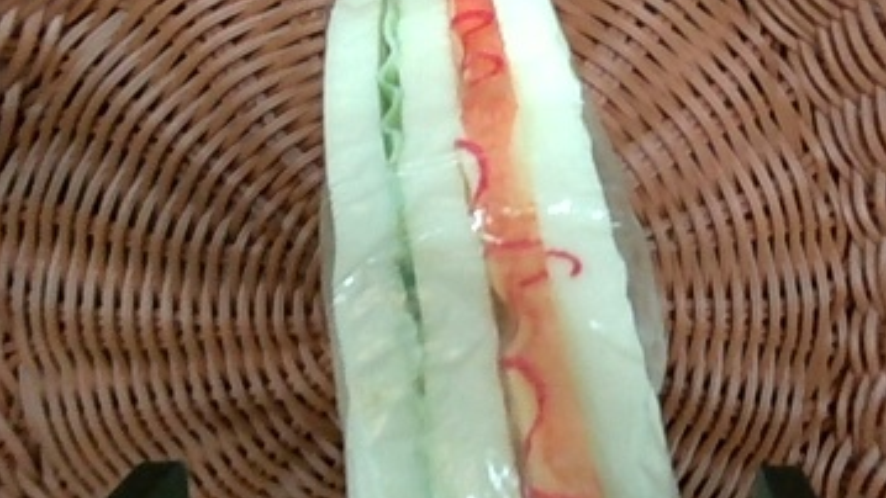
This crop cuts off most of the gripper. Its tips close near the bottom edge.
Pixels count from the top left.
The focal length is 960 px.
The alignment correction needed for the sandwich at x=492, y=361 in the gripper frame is 3 mm right and 27 mm up.
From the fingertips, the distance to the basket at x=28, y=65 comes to 155 mm.
